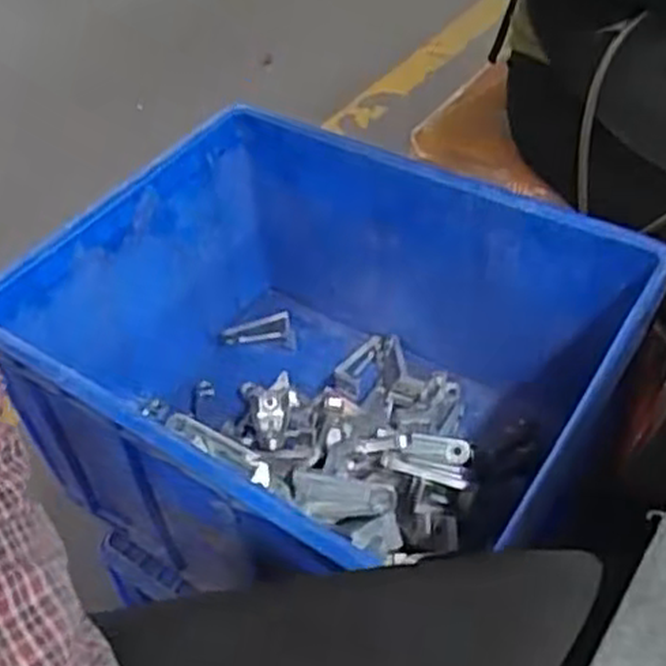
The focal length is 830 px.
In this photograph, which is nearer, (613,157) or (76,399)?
(76,399)

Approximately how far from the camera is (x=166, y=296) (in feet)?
3.17

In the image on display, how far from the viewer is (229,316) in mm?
1136

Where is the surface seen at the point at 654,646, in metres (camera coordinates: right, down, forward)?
(0.124, 0.120, 0.326)

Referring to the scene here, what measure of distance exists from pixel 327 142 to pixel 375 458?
0.34m

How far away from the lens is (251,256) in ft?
3.53

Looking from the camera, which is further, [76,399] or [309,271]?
[309,271]

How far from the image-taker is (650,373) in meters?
1.16

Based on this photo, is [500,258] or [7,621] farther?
[500,258]

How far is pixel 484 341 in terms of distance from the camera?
0.96 meters

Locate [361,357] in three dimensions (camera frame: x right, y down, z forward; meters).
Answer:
(0.036, 0.029, 1.031)

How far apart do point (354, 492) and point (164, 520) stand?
193mm

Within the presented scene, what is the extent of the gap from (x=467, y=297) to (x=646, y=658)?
2.084 feet

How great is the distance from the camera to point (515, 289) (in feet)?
2.91

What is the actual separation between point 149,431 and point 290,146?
1.349 feet

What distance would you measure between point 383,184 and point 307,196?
12.1 centimetres

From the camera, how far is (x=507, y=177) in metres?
0.89

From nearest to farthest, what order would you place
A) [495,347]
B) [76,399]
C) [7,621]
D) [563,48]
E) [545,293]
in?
1. [7,621]
2. [76,399]
3. [563,48]
4. [545,293]
5. [495,347]

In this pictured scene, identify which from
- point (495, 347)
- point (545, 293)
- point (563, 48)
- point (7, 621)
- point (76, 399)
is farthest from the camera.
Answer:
point (495, 347)

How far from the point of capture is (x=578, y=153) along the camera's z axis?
84.6 cm

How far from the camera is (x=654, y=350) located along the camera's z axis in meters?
1.13

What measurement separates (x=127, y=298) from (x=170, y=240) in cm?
8.5

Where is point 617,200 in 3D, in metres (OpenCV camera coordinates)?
(0.283, -0.132, 0.817)
